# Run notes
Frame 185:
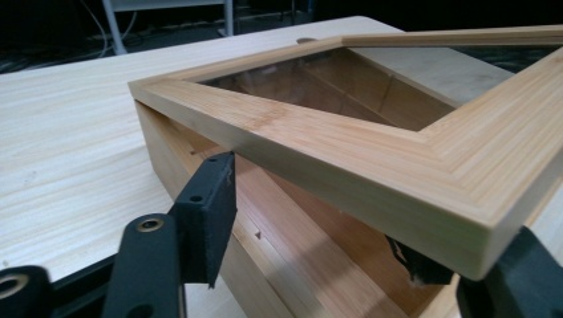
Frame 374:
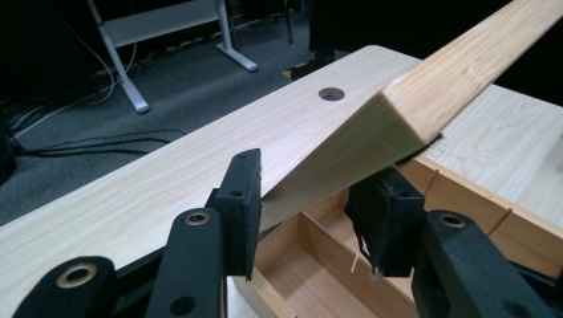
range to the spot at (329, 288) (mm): 291
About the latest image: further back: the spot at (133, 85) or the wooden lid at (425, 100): spot at (133, 85)
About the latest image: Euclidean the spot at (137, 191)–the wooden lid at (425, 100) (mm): 418
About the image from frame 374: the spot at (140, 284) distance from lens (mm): 64
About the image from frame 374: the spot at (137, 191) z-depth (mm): 398
